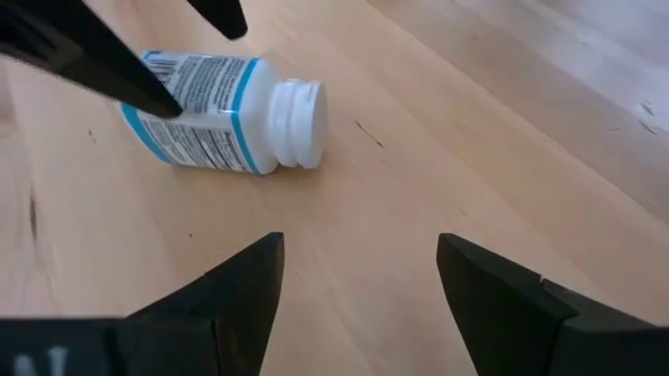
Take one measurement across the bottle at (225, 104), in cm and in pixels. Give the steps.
Actual size: about 5.0 cm
Endpoints: (217, 168), (231, 57)
Apparent size = sqrt((231 - 217)^2 + (168 - 57)^2) = 112 px
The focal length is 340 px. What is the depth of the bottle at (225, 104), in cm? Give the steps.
Distance from the camera = focal length * actual size / apparent size = 340 * 5.0 / 112 = 15.2 cm
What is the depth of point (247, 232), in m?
0.16
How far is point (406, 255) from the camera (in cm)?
14.8
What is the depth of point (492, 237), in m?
0.15
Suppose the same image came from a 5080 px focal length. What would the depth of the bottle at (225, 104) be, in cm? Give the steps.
Distance from the camera = focal length * actual size / apparent size = 5080 * 5.0 / 112 = 226.8 cm
